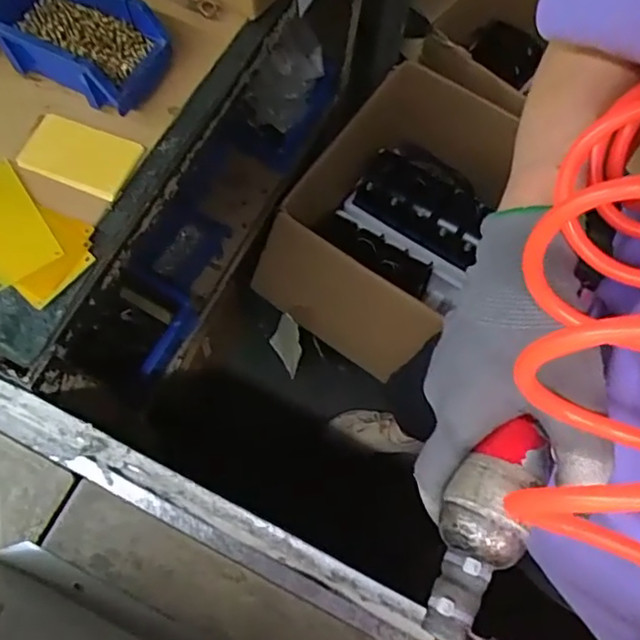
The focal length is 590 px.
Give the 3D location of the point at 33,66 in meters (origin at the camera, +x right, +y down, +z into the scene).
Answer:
(-0.298, -0.264, 0.599)

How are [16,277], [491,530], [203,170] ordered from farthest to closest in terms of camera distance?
[203,170] → [16,277] → [491,530]

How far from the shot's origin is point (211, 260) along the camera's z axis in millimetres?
995

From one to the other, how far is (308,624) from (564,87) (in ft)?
1.44

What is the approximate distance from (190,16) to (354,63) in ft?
1.61

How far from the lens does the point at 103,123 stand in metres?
0.60

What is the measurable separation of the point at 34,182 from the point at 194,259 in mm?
414

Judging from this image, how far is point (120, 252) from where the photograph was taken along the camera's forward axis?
575 millimetres

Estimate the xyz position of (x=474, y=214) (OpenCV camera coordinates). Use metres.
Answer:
(0.328, -0.224, 1.238)

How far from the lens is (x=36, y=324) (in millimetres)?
542

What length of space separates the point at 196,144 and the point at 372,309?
47.3cm

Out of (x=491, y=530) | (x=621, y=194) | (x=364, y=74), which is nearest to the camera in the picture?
(x=621, y=194)

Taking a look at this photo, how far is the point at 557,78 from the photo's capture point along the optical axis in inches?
12.72

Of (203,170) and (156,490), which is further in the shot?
(203,170)

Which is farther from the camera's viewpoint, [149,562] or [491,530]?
[149,562]

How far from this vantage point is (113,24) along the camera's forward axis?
587mm

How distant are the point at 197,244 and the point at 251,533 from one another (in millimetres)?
595

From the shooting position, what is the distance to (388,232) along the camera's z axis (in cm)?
122.2

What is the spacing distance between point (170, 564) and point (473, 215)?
96.9 centimetres

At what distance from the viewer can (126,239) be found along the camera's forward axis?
57.4cm

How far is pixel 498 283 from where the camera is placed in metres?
0.28

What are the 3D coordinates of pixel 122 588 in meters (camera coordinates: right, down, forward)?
(-0.163, 0.222, 0.489)

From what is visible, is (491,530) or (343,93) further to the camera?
(343,93)
